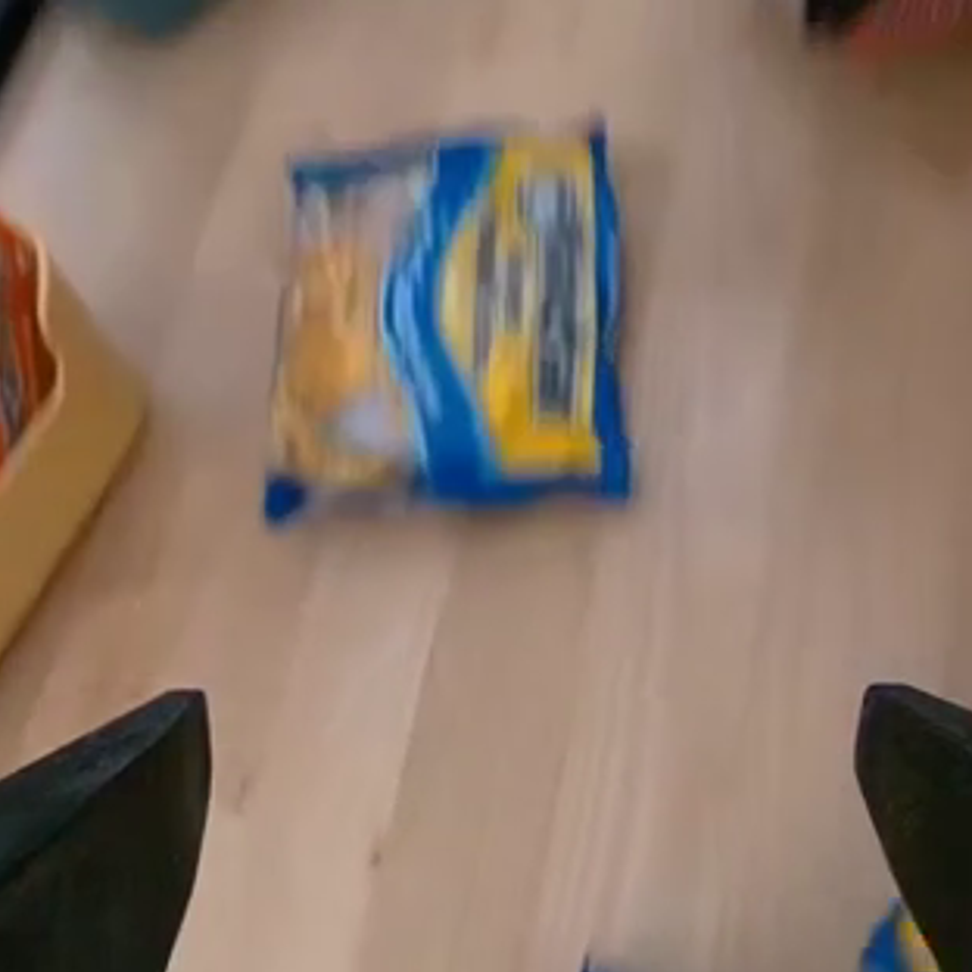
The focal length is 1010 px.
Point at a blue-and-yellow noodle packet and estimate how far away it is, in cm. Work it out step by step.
Position in the image: (450, 306)
Edges: (281, 335), (617, 311)
Apparent size = √((617 - 281)² + (335 - 311)²) = 337 px
True size ≈ 10.8 cm
Distance = focal length × true size / apparent size = 1010 × 10.8 / 337 = 32.4 cm
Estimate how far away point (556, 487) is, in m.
0.298
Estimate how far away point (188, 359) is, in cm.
38.6
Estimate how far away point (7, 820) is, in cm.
7.4
